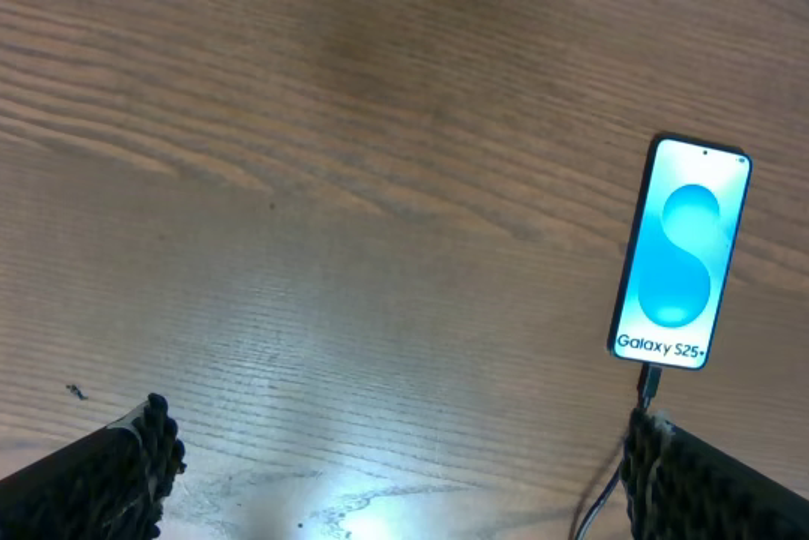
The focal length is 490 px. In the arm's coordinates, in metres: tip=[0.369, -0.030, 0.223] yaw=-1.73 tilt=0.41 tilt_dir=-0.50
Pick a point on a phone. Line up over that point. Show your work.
Phone: pixel (691, 200)
Going straight down, the gripper lands at: (351, 298)
Error right in the image: about 0.235 m
Error up in the image: about 0.068 m
Image right, in the arm's axes = (cos(yaw), sin(yaw)) = (cos(-1.73), sin(-1.73)) = (-0.159, -0.987)
Image up, in the arm's axes = (-sin(yaw), cos(yaw)) = (0.987, -0.159)
Move = error right * image right + error up * image up = 0.235 * (-0.159, -0.987) + 0.068 * (0.987, -0.159) = (0.030, -0.243) m
Goal = tip + move = (0.369, -0.030) + (0.030, -0.243) = (0.399, -0.273) m
Distance to move = sqrt(0.030^2 + (-0.243)^2) = 0.245 m
Lined up to begin with (within 0.02 m)? 0.245 >= 0.02, so no
